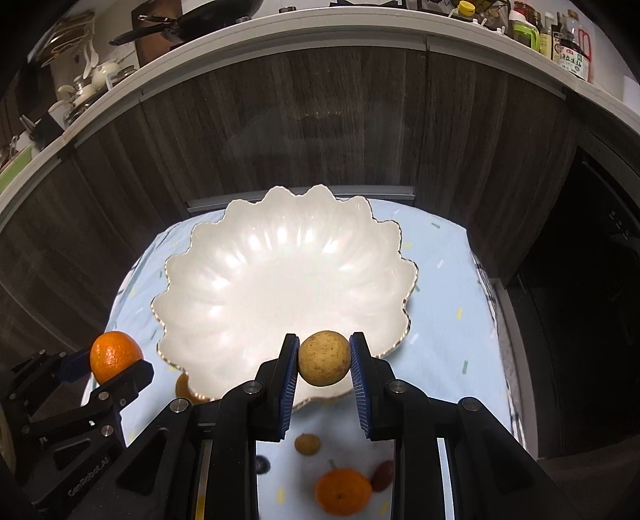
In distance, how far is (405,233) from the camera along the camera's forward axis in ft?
1.100

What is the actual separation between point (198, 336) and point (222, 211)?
0.861 feet

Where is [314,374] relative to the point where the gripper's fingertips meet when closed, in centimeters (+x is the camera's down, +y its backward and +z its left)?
(0.7, 2.7, 0.5)

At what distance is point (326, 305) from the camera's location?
0.910 ft

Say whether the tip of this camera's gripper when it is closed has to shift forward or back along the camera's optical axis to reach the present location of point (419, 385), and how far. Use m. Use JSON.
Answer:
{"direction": "forward", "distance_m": 0.080}

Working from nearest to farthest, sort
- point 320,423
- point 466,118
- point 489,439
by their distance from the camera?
point 489,439
point 320,423
point 466,118

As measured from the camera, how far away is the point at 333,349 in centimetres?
10.4

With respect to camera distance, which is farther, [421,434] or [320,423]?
[320,423]

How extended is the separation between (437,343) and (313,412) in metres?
0.144

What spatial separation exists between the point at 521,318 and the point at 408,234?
0.587m

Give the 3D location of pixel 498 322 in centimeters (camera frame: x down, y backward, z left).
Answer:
(16.2, -69.5, -61.2)

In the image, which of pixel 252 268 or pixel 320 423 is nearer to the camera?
pixel 320 423

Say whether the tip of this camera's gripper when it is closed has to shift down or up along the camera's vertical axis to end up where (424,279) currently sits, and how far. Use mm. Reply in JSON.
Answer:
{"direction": "up", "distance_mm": 32}

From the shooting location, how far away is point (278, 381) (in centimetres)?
7.7

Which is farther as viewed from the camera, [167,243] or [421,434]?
[167,243]

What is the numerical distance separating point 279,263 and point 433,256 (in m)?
0.204

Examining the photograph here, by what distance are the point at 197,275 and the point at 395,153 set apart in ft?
1.380

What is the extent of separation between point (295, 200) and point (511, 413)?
1.205ft

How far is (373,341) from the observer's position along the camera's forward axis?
215 millimetres

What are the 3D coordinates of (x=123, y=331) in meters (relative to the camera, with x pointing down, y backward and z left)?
(0.083, -0.271, 0.298)

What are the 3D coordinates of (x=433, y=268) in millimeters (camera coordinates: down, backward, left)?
(-10, -292, -139)

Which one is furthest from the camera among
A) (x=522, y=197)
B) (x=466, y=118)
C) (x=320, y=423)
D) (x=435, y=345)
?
(x=522, y=197)

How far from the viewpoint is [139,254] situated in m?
0.752

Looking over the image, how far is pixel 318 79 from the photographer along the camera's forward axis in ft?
1.084

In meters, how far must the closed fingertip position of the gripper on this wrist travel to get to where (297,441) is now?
0.124

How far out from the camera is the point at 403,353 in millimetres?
234

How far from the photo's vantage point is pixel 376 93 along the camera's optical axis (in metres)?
0.343
